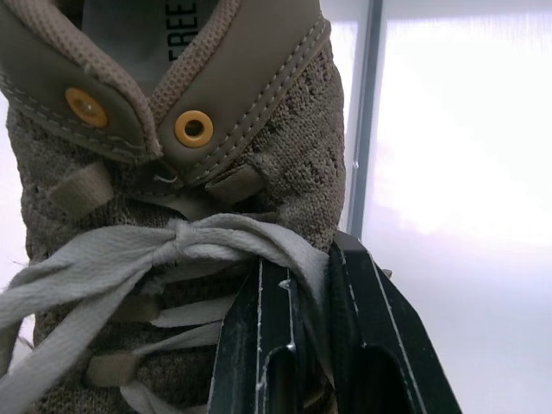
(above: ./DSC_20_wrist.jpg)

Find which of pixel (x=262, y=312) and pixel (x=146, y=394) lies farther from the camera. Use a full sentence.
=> Ranking pixel (x=262, y=312) and pixel (x=146, y=394) by depth, the farther comes out as pixel (x=146, y=394).
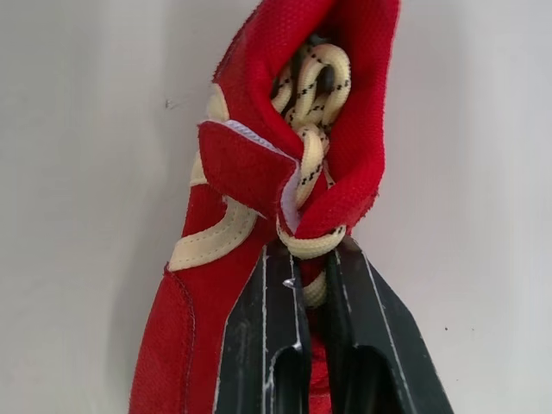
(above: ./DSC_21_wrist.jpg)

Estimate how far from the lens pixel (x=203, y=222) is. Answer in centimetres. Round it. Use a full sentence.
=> From the lens, pixel (x=203, y=222) is about 10 cm away.
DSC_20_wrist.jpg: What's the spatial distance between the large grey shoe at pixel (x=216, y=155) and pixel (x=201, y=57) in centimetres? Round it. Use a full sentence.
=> The actual distance between the large grey shoe at pixel (x=216, y=155) and pixel (x=201, y=57) is close to 2 cm.
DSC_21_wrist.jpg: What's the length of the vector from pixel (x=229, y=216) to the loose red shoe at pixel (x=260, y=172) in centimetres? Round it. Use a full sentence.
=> The actual distance between pixel (x=229, y=216) and the loose red shoe at pixel (x=260, y=172) is close to 2 cm.
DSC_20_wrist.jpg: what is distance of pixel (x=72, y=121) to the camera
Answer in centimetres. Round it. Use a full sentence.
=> The depth at pixel (x=72, y=121) is 7 cm.
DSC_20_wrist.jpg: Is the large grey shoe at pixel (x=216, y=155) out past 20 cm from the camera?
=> no
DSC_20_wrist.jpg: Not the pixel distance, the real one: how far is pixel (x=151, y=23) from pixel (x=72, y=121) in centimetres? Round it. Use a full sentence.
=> A string stretched from pixel (x=151, y=23) to pixel (x=72, y=121) would measure 3 cm.
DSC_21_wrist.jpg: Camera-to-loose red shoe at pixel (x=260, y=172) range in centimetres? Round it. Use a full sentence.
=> Measured from the camera, the loose red shoe at pixel (x=260, y=172) is 8 cm away.
